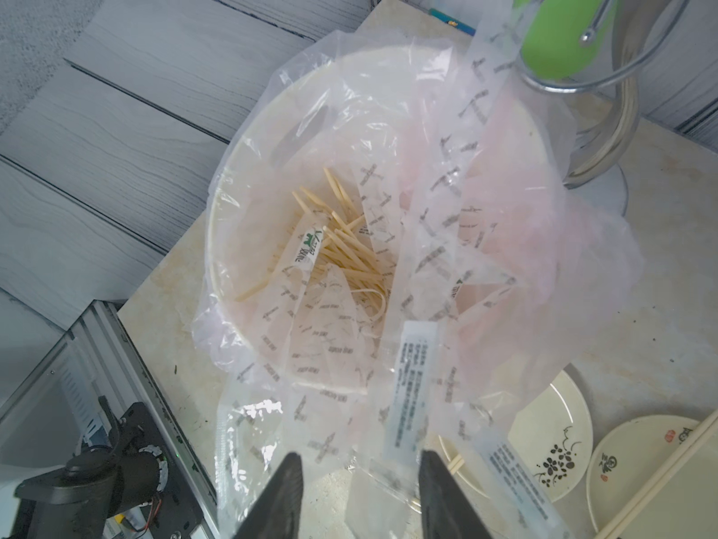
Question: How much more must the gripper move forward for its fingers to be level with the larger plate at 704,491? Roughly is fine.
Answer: Measured along the approach axis, the fingertips are short of the larger plate at 704,491 by 0.11 metres.

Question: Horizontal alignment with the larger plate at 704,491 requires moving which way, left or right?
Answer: To line up with the larger plate at 704,491, the gripper must shift right.

